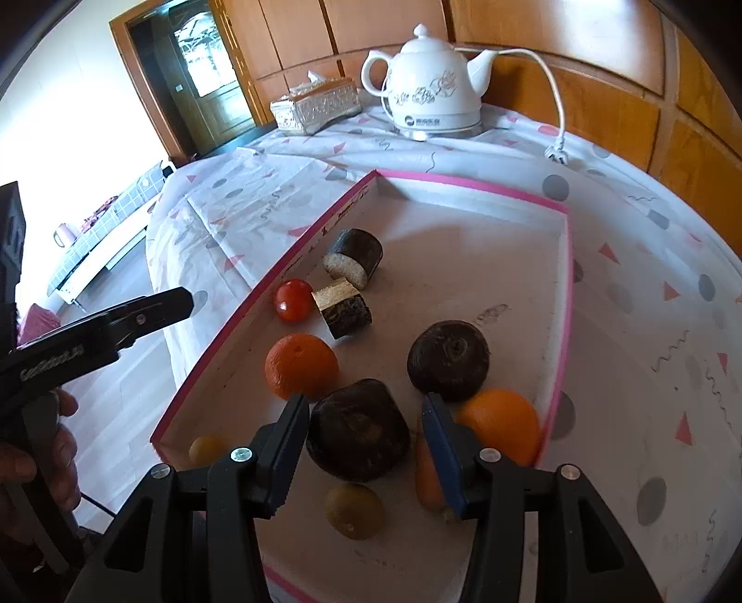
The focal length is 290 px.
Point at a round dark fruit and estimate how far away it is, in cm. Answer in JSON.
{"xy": [449, 359], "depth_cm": 13.3}
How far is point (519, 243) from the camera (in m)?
0.195
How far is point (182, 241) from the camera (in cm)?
32.6
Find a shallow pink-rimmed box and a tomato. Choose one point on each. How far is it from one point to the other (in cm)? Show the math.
Shallow pink-rimmed box: pixel (463, 183), depth ≈ 21.7 cm
Tomato: pixel (292, 301), depth ≈ 17.9 cm
Difference in the image plane ≈ 17.1 cm
Depth difference = 21.7 - 17.9 = 3.8 cm
Distance = √(difference in the image plane² + depth difference²) = √(17.1² + 3.8²) = 17.5 cm
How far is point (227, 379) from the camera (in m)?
0.177
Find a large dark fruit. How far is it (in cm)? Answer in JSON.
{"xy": [359, 431], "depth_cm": 10.7}
